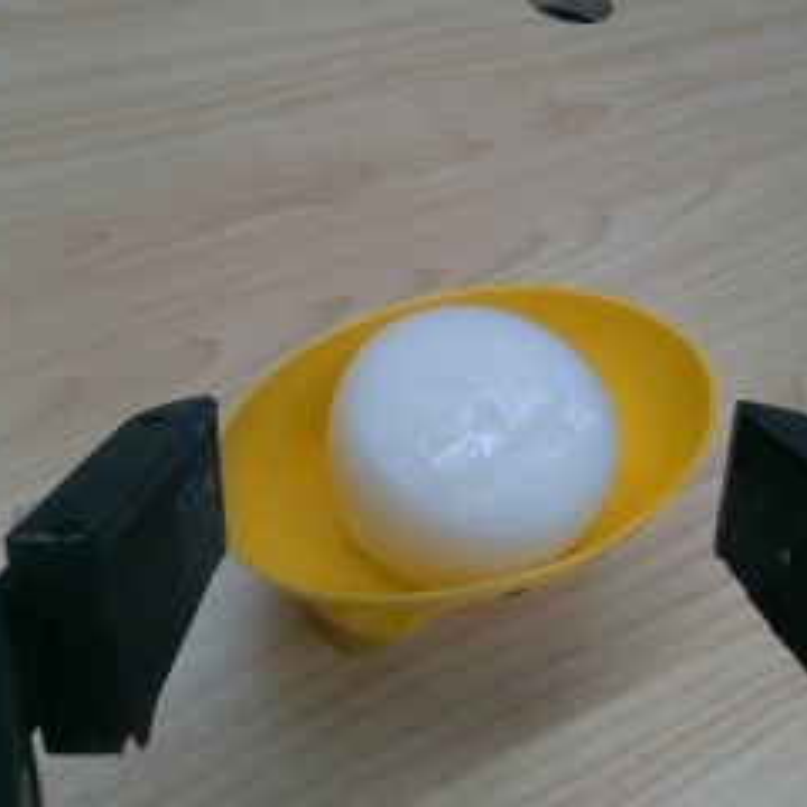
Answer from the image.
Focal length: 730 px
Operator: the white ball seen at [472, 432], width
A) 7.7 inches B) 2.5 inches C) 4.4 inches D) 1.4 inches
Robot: B) 2.5 inches
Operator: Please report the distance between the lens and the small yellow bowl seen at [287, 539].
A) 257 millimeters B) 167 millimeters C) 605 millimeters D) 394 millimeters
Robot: B) 167 millimeters
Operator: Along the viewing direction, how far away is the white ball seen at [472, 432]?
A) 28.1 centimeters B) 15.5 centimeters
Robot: B) 15.5 centimeters
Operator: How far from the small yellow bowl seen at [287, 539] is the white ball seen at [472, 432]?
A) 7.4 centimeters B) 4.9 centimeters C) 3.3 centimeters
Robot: B) 4.9 centimeters
